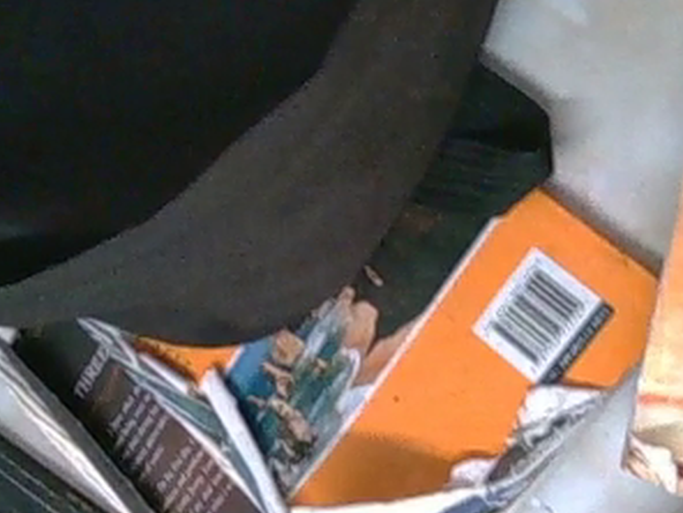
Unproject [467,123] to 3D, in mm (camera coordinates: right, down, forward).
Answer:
(41, -43, 302)

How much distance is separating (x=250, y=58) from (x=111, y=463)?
0.193 m

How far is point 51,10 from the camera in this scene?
334 mm

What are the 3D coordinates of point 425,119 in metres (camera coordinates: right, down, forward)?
(0.025, -0.041, 0.277)

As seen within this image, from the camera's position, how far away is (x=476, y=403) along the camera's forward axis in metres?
0.303

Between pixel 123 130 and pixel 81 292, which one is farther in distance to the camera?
pixel 123 130

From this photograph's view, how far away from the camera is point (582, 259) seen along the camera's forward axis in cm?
28.9

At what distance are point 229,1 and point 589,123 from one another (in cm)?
12.7

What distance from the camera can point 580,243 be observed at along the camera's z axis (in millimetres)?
290

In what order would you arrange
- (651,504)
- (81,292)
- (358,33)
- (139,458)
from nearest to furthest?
(358,33)
(81,292)
(651,504)
(139,458)

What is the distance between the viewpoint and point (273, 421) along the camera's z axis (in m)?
0.339

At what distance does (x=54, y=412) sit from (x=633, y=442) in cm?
26.4

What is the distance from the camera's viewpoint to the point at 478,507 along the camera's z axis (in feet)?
0.977

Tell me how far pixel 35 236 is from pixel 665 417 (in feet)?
0.689

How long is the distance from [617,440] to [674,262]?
7.6 centimetres

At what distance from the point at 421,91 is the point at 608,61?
2.61 inches

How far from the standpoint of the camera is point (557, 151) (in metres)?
0.298

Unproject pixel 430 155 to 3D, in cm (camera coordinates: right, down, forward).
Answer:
(2.9, -3.2, 29.5)

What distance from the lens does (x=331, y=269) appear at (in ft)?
0.979

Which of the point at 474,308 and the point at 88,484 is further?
the point at 88,484

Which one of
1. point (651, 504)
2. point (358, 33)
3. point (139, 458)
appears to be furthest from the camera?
point (139, 458)

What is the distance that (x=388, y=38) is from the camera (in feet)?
0.764

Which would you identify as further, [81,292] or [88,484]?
[88,484]
